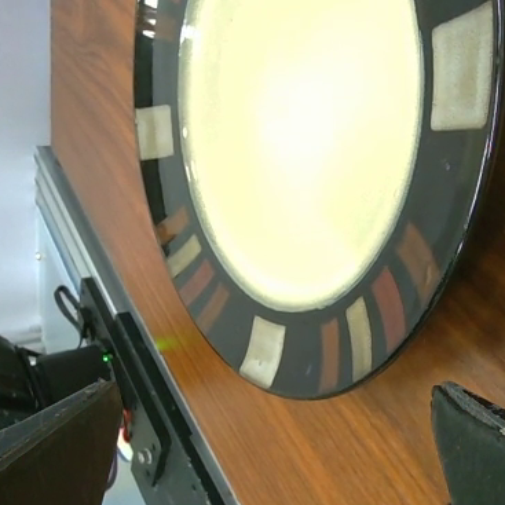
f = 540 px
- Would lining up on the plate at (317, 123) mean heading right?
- yes
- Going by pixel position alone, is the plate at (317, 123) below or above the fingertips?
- above
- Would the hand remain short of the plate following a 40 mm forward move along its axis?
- yes
